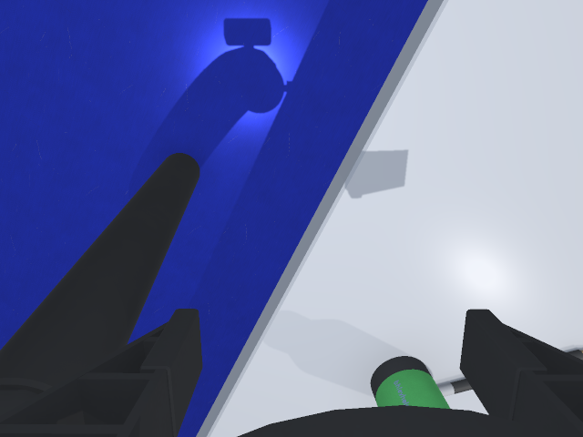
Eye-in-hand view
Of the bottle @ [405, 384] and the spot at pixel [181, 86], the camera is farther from the spot at pixel [181, 86].
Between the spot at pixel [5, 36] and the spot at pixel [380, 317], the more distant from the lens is the spot at pixel [5, 36].
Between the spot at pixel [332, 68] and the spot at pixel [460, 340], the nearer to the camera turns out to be the spot at pixel [460, 340].
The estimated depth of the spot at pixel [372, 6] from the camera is 34 inches.
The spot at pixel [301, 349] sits 12 inches from the camera.
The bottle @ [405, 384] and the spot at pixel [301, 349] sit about 3 inches from each other.
